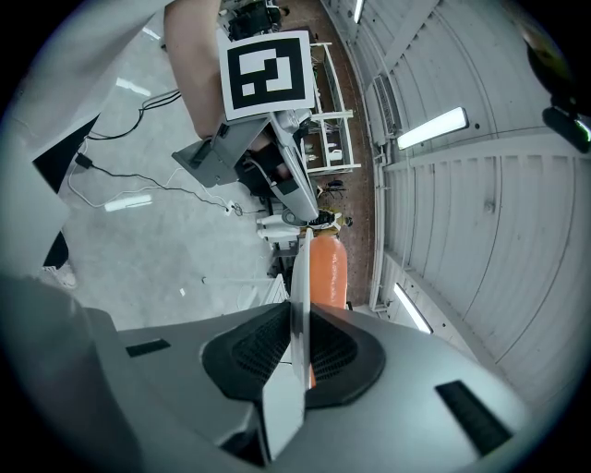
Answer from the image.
1. Straight-line distance, point <404, 272> to point <398, 278> in feet?
2.3ft
2. the depth at point <401, 157> in feet?
6.9ft
3. Which is further off, point <417, 282> or point <370, 145>?
point <370, 145>
4. Depth reading at point <404, 272> in feet?
7.2ft
5. What's the spatial distance between point <370, 145> and point <417, 282> in feet?
9.4ft
6. Point <366, 224> — depth in feet?
10.5ft
7. From this vantage point, how far off is point <368, 194> in feet?
9.8ft
